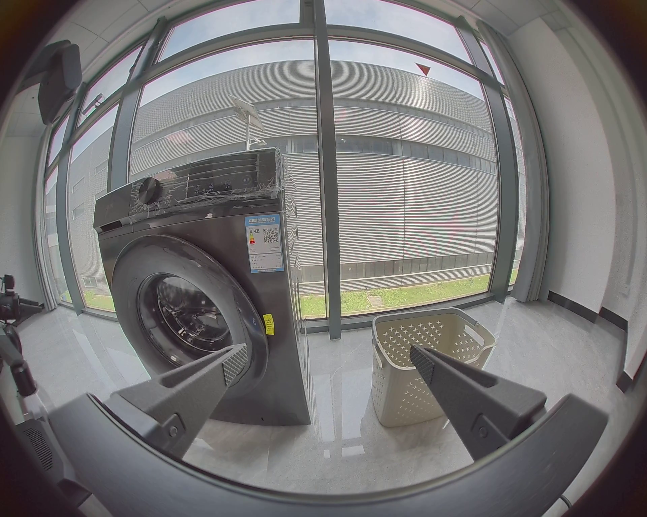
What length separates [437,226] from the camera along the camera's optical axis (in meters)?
1.006

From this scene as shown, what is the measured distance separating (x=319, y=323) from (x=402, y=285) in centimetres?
58.6

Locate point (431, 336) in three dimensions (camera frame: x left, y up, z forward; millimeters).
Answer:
(-437, -317, 608)

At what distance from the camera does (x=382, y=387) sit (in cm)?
44.3

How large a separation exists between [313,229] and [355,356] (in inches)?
28.57

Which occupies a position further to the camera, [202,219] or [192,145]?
[192,145]

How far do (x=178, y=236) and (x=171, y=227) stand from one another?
0.086 feet

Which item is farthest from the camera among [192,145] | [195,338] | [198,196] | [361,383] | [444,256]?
[444,256]

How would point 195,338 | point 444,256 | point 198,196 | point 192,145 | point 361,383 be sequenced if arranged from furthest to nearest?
point 444,256 > point 192,145 > point 361,383 > point 195,338 > point 198,196

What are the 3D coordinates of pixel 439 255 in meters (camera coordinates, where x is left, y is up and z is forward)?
(-0.794, 0.017, 1.063)

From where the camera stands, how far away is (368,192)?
90.5 centimetres

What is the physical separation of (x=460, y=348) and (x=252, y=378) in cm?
74.0

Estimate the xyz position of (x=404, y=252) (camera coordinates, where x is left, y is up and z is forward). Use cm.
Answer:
(-50.0, 3.2, 102.3)

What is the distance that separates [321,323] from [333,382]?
39.8 cm

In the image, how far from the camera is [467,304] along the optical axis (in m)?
1.146

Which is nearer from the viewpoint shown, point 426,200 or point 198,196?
point 198,196

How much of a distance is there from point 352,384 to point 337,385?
70 mm

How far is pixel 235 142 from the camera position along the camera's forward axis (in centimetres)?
83.3

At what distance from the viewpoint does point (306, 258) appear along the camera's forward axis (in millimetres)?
996

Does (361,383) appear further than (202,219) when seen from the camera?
Yes

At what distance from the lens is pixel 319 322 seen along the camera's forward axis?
106.2 centimetres

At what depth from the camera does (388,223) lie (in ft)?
3.165

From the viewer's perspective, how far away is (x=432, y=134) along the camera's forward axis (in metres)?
0.849
